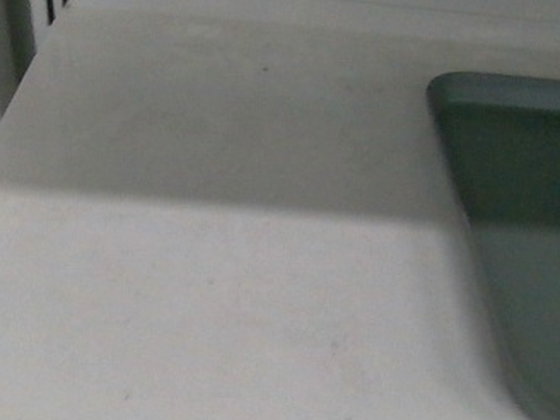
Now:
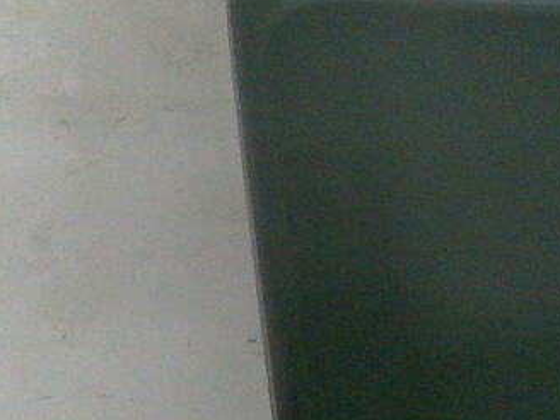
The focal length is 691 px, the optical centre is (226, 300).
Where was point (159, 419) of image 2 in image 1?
[419, 204]
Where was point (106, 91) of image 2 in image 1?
[369, 77]
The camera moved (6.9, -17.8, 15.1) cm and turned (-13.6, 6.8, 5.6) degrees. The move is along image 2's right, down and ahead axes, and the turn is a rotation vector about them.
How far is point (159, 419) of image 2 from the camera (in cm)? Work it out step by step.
Same point in image 1: (419, 204)
Lens distortion: small
Corrected for the turn = (419, 204) rotated by (13.6, -6.8, -5.6) degrees = (324, 17)
Disparity in y = 17 - 419 = -402 px
Pixels from centre = 17 - 300 = -283 px
Depth = (focal length × move down - pixels from centre × move ahead) / disparity = (691 × (-17.8) - (-283) × 15.1) / (-402) = (-12299.8 - (-4273.3)) / (-402) = -8026.5 / (-402) = 20.0 cm
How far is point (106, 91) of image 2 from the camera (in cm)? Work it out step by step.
Same point in image 1: (369, 77)
Lens distortion: small
Corrected for the turn = (369, 77) rotated by (13.6, -6.8, -5.6) degrees = (263, -128)
Disparity in y = -128 - 91 = -219 px
Pixels from centre = -128 - 300 = -428 px
Depth = (focal length × move down - pixels from centre × move ahead) / disparity = (691 × (-17.8) - (-428) × 15.1) / (-219) = (-12299.8 - (-6462.8)) / (-219) = -5837 / (-219) = 26.7 cm
